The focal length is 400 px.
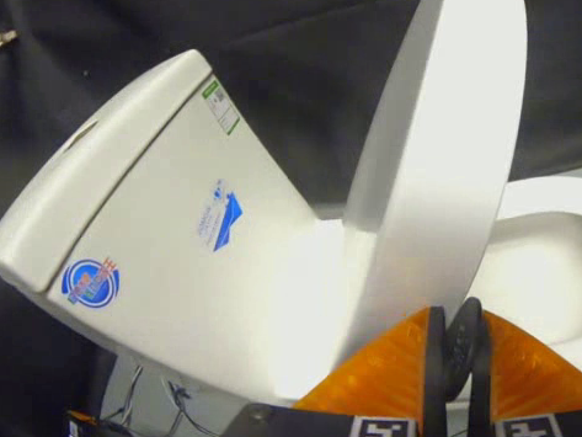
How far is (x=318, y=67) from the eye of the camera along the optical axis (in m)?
0.795

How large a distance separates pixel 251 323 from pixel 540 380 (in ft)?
1.245

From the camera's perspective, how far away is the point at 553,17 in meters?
0.589

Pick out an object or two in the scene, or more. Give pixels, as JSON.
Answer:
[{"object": "raised toilet lid", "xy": [439, 160]}]

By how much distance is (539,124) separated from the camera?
81.1 centimetres

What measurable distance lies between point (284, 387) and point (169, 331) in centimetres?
17.2

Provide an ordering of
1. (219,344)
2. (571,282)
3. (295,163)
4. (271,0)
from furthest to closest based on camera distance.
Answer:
(295,163) > (271,0) > (571,282) > (219,344)

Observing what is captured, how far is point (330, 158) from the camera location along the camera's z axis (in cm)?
99.8

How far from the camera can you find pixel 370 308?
0.450ft

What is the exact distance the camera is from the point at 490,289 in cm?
53.4

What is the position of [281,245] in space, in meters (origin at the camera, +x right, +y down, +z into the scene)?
(-0.014, 0.039, 0.521)

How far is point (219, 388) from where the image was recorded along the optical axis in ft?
1.236

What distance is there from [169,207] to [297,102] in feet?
1.937

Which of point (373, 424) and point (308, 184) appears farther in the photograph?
point (308, 184)

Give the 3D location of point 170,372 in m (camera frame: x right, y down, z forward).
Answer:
(-0.130, 0.166, 0.348)

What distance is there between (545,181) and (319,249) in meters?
0.337

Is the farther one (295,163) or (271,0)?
(295,163)

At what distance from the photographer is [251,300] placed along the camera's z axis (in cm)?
44.7
